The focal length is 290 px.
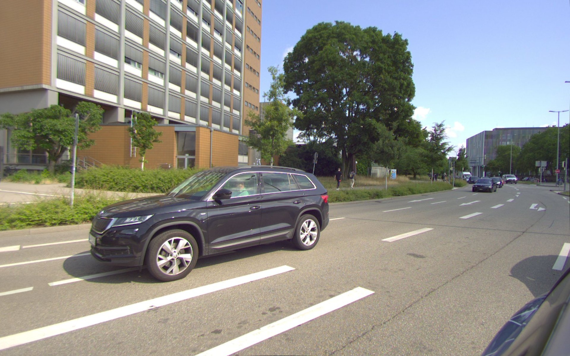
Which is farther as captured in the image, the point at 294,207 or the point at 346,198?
the point at 346,198

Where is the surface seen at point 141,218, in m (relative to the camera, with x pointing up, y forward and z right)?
(-0.59, 4.12, -1.95)

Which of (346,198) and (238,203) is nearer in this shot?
(238,203)

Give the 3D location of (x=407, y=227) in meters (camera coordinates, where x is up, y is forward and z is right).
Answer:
(-1.51, 8.66, 3.72)

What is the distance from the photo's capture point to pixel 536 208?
14.2 m

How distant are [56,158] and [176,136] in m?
9.70

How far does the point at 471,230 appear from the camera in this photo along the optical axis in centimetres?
840

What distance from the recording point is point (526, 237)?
7.35 m

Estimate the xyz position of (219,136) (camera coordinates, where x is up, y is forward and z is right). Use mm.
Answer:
(3471, 27972, -5867)

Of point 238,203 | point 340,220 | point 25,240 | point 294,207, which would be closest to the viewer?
point 238,203

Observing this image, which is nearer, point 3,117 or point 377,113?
point 3,117

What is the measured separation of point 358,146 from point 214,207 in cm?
2814

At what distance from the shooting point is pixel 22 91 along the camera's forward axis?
84.9ft

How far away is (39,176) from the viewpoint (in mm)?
22786

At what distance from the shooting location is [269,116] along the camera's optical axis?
13.5 meters

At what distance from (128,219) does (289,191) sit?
9.37ft

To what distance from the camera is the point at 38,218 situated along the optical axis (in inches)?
305

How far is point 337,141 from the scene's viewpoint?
3272 centimetres

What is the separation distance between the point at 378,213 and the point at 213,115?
41.3 metres

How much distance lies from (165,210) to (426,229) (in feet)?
23.8

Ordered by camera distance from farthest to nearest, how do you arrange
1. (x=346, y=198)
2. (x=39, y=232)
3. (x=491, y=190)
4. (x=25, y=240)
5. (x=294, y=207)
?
(x=491, y=190), (x=346, y=198), (x=39, y=232), (x=25, y=240), (x=294, y=207)

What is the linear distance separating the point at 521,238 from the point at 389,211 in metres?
5.61

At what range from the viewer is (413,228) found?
8606mm
